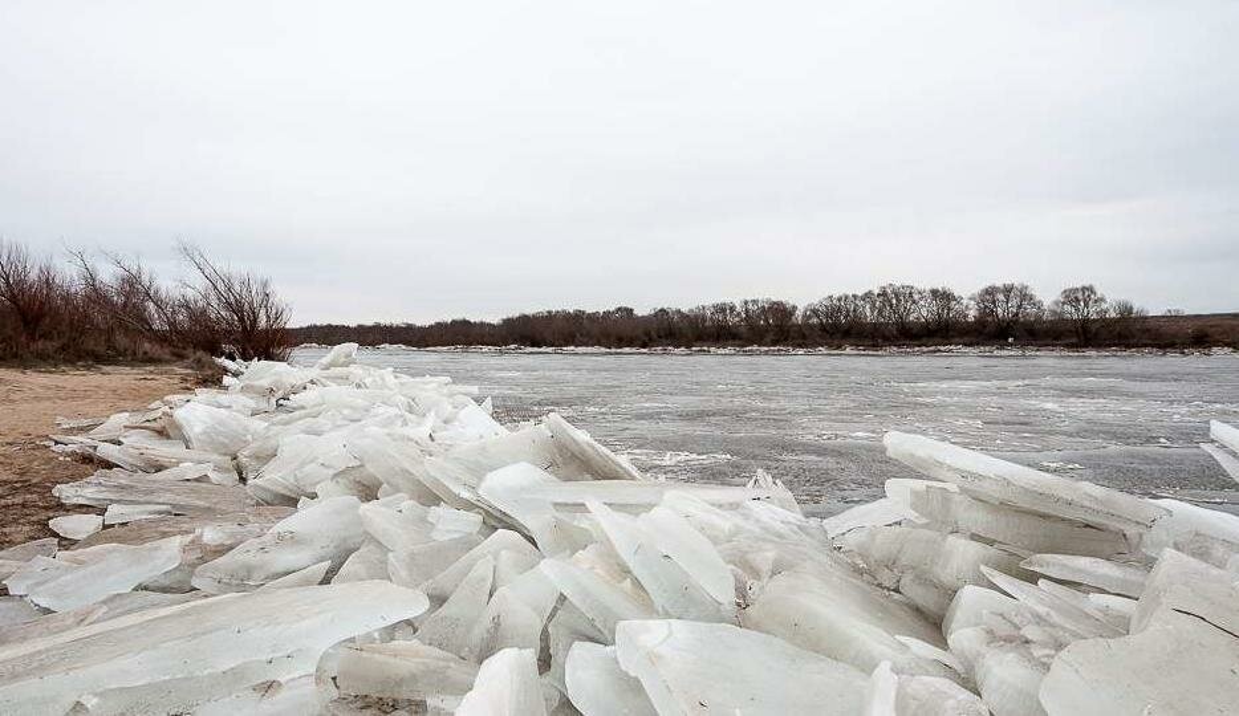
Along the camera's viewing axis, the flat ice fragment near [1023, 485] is 2.78 meters out.
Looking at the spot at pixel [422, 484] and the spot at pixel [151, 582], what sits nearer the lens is the spot at pixel [151, 582].
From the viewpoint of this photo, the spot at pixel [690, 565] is 2.48 meters away.
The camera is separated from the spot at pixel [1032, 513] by 2.80 meters.
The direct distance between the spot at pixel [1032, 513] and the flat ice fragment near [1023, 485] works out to 0.11 meters.
